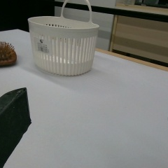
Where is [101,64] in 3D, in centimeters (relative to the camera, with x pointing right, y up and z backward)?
(4.6, 5.4, -41.0)

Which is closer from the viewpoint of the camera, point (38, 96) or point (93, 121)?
point (93, 121)

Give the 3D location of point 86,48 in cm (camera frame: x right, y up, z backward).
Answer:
(0.5, 7.3, -31.3)

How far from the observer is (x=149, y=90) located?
307mm

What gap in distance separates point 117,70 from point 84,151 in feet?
0.823

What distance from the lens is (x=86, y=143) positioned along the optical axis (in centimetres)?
18.5

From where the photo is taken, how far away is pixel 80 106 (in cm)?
24.7

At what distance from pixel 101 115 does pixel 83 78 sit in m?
0.120

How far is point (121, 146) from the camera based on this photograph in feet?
0.603

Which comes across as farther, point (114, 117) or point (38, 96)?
point (38, 96)

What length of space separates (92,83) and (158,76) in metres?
0.175

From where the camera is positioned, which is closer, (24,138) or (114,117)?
(24,138)

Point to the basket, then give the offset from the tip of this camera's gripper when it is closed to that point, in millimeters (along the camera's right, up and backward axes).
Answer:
(63, 49), offset (-50, 74, -186)

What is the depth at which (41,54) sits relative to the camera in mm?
320

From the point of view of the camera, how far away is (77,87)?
0.294 metres

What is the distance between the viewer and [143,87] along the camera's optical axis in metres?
0.316

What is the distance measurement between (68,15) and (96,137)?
168.8cm

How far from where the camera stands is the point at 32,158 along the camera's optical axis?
162mm
